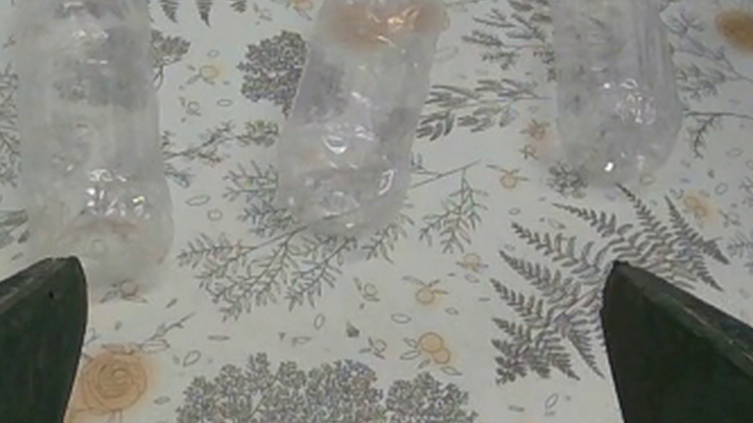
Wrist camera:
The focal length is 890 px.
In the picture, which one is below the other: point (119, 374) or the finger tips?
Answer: In the picture, point (119, 374) is below the finger tips.
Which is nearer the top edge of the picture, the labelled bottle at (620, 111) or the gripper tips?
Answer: The labelled bottle at (620, 111) is closer to the top edge than the gripper tips.
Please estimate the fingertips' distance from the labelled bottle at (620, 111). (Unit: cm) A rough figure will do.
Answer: Estimated at 37 centimeters.
